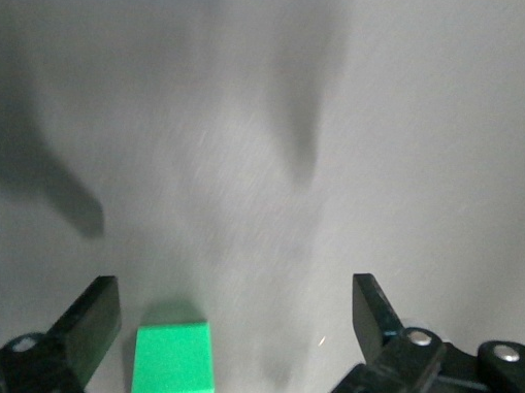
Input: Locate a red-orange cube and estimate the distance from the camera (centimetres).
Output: not in this picture
Input: Can the camera see the green cube right now? True or false?
Output: true
